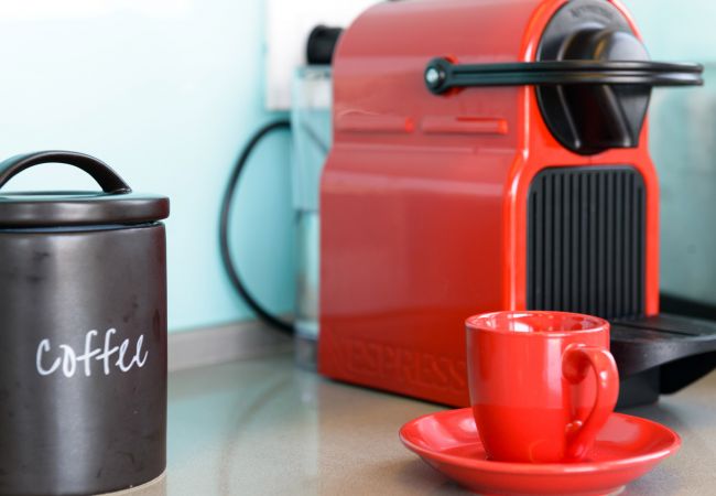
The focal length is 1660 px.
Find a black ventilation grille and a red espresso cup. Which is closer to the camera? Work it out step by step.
Black ventilation grille: pixel (587, 240), depth ≈ 86.9 cm
Red espresso cup: pixel (540, 384), depth ≈ 69.3 cm
Compare the depths: 69.3 < 86.9
Closer: red espresso cup
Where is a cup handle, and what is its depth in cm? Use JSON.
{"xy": [604, 392], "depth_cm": 68.1}
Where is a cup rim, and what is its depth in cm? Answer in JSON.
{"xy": [485, 316], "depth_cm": 72.9}
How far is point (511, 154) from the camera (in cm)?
83.2
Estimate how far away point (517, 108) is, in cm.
83.1
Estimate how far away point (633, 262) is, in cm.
89.6
